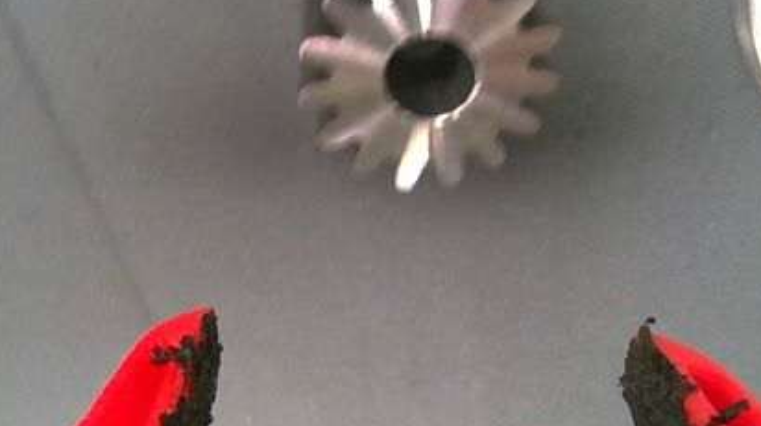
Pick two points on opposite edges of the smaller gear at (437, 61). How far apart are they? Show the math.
Actual size ≈ 4.0 cm
Endpoints: (327, 111), (524, 22)
Size in the image = √((524 − 327)² + (111 − 22)²) = 216 px
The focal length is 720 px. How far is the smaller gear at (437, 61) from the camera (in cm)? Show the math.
Distance = focal length × actual size ÷ size in the image = 720 × 4.0 ÷ 216 = 13.3 cm
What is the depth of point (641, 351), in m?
0.09
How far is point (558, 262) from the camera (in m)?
0.18
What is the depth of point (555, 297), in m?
0.18
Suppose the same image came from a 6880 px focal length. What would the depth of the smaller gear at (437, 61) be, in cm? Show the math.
Distance = focal length × actual size ÷ size in the image = 6880 × 4.0 ÷ 216 = 127.4 cm
